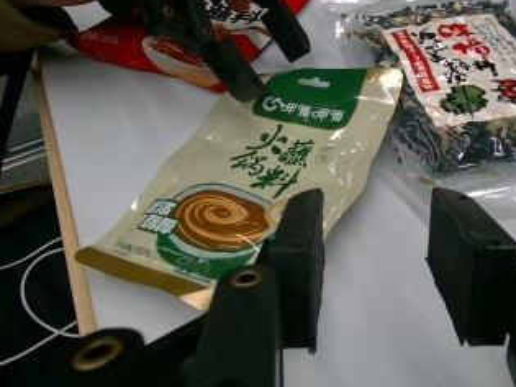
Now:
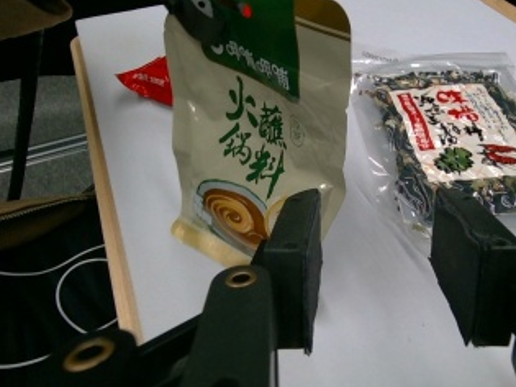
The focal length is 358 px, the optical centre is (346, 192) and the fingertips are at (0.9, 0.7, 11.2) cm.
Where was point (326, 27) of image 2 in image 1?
out of view
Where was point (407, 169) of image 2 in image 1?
[407, 114]
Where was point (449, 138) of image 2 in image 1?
[456, 76]
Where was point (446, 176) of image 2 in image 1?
[456, 119]
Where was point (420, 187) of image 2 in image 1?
[425, 133]
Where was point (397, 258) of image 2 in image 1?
[403, 221]
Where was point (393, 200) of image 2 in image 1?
[394, 151]
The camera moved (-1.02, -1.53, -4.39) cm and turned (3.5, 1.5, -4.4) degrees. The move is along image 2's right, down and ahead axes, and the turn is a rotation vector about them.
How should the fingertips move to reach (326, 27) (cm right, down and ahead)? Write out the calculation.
Same point in image 1: out of view, so can't triangulate
Depth ≈ 13.5 cm
Right of the camera = (x - centre x) * depth / focal length = (326 - 346) * 13.5 / 358 = -0.8 cm
Down from the camera = (y - centre y) * depth / focal length = (27 - 192) * 13.5 / 358 = -6.2 cm
Offset = (right, down, depth) - fingertips = (-0.8, -6.2, 13.5) - (0.9, 0.7, 11.2) = (-1.7, -6.9, 2.3) cm
Would the fingertips close on that exact spot? no
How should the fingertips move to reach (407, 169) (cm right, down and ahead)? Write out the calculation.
Same point in image 1: (407, 114)
Lens distortion: small
Without the rotation = (407, 114) rotated by (-3.5, -1.5, 4.4) degrees = (402, 141)
Parallax in y = 141 - 169 = -28 px
Pixels from centre = 141 - 192 = -51 px
Depth = (focal length * move down - pixels from centre * move ahead) / parallax = (358 * (-1.53) - (-51) * (-4.39)) / (-28) = (-547.74 - 223.89) / (-28) = -771.63 / (-28) = 27.6 cm
Right of the camera = (x - centre x) * depth / focal length = (407 - 346) * 27.6 / 358 = 4.7 cm
Down from the camera = (y - centre y) * depth / focal length = (169 - 192) * 27.6 / 358 = -1.8 cm
Offset = (right, down, depth) - fingertips = (4.7, -1.8, 27.6) - (0.9, 0.7, 11.2) = (3.8, -2.5, 16.4) cm
Would the fingertips close on that exact spot? no
